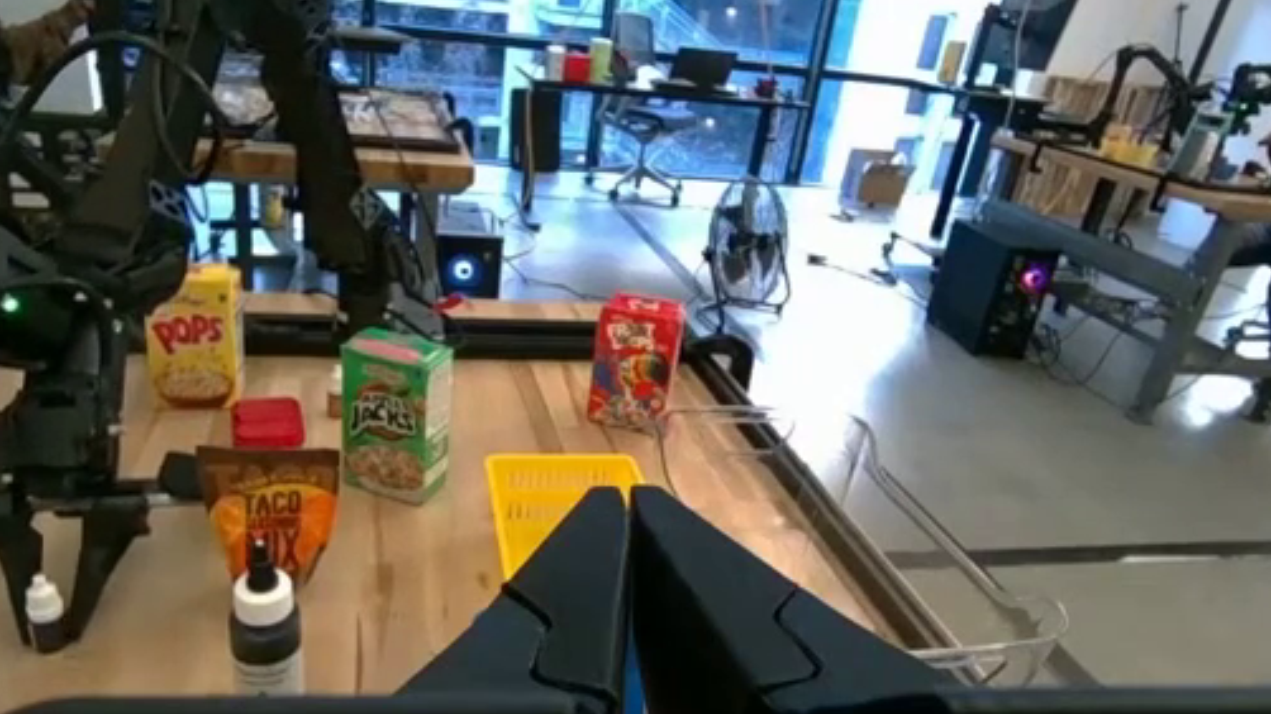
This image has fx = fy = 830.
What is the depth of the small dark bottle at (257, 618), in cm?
38.3
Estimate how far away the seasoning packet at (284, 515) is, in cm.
47.5
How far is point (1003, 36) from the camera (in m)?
3.52
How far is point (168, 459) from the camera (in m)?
0.50
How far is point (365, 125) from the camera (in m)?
1.96
